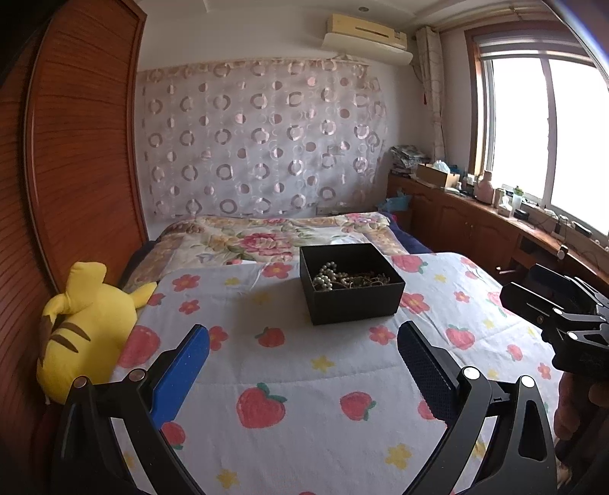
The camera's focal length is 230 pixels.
far object pixel <309, 344> vs the floral quilt @ <274, 239> - the floral quilt @ <274, 239>
the wooden counter @ <495, 225>–the floral quilt @ <274, 239> distance - 1331 millimeters
true distance pixel <201, 246> to pixel <408, 352> - 1115 millimeters
depth at pixel <255, 279> - 398 millimeters
pixel <408, 352> range from camera - 94 millimeters
the wooden counter @ <495, 225> observed depth - 1069 millimeters
pixel <147, 307>-pixel <457, 121> closer to camera - pixel <147, 307>
pixel <391, 357> camera distance - 250 millimeters
